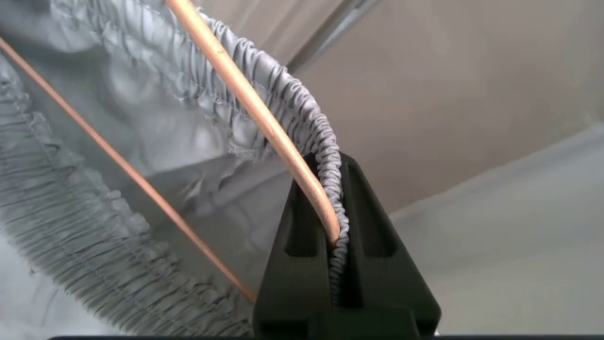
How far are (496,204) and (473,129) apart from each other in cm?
29.5

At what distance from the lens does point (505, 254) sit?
109.7 centimetres

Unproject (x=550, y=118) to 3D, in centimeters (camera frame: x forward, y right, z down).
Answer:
(94.8, 80.1, -15.9)

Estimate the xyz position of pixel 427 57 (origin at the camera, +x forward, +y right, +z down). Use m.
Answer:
(1.117, 0.480, -0.413)

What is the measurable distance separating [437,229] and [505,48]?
0.707 meters

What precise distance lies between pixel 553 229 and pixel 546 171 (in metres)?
0.195

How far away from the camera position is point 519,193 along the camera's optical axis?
41.80 inches

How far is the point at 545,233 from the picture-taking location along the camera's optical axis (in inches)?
40.19

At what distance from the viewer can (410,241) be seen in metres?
1.307

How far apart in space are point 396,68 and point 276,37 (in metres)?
0.631

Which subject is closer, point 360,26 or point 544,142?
point 544,142

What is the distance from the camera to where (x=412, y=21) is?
1.132 meters

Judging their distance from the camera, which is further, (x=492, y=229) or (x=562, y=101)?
(x=492, y=229)

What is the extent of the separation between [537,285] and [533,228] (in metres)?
0.198

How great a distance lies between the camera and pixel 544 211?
102.1 cm

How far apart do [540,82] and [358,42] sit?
66.7 cm

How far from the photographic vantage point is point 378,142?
1.271m

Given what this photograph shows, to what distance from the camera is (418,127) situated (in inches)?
46.06

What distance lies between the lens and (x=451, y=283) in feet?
4.003

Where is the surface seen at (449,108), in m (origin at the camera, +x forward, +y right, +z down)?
(1.098, 0.551, -0.220)

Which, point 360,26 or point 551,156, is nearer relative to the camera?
point 551,156
